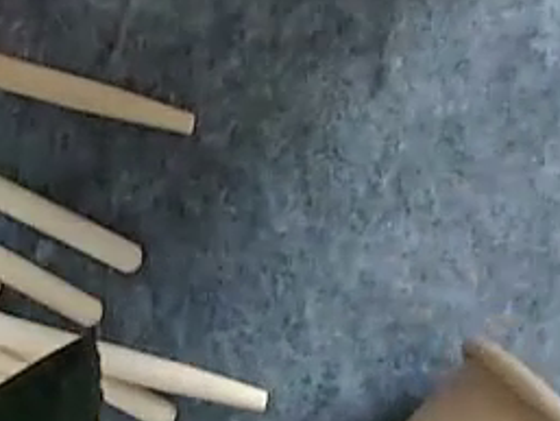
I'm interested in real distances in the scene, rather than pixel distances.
How far apart, point to point, are point (181, 262) and point (280, 35)?
1.8 inches.
Please tell me the depth of point (29, 221) as seen from the camera.
6.8 inches.
Are the camera and point (162, 323) more than 5 inches apart? Yes or no?
Yes.
What's the distance from my viewpoint to point (408, 16)?
7.3 inches.
distance from point (408, 16) to point (373, 40)?
0.3 inches.
What's the range from the camera to point (181, 262)?
7.2 inches.
